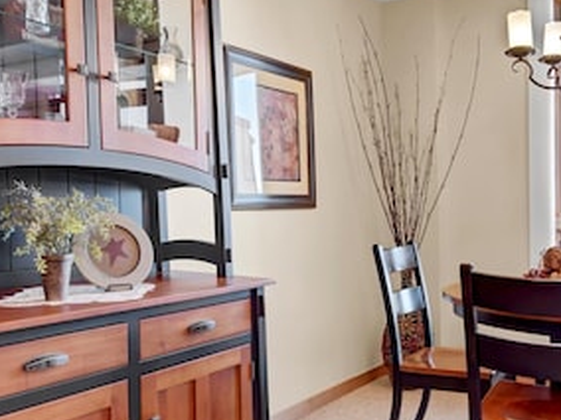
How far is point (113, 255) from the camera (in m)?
2.105
